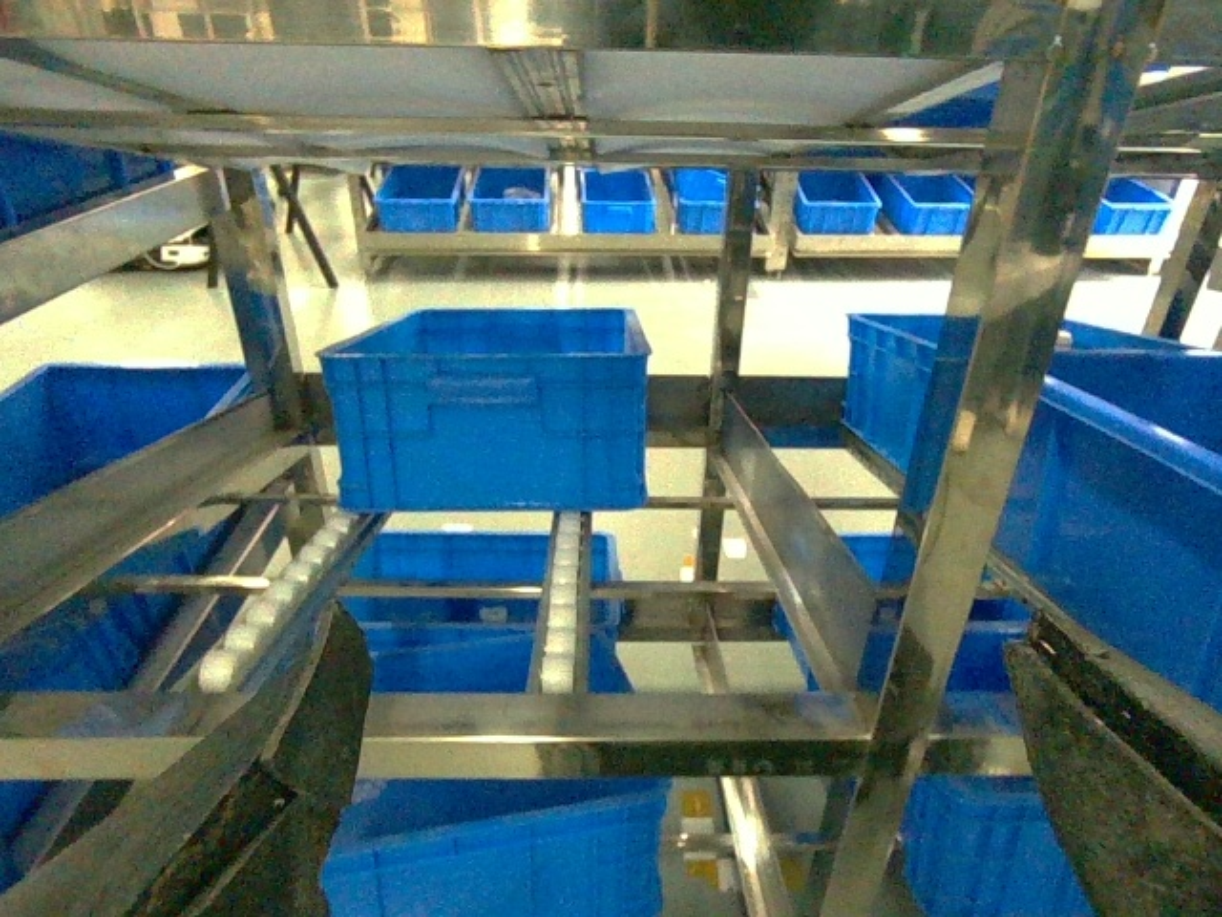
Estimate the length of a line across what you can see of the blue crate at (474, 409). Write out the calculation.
Real size ≈ 29.9 cm
Edges: (335, 411), (644, 408)
Size in the image = sqrt((644 - 335)^2 + (411 - 408)^2) = 309 px
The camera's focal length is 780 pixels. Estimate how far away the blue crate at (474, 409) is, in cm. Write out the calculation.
Distance = focal length * real size / size in the image = 780 * 29.9 / 309 = 75.5 cm
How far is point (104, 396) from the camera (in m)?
1.206
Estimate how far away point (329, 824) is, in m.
0.090
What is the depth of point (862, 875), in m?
0.561
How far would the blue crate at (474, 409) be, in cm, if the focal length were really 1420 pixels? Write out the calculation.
Distance = focal length * real size / size in the image = 1420 * 29.9 / 309 = 137.4 cm
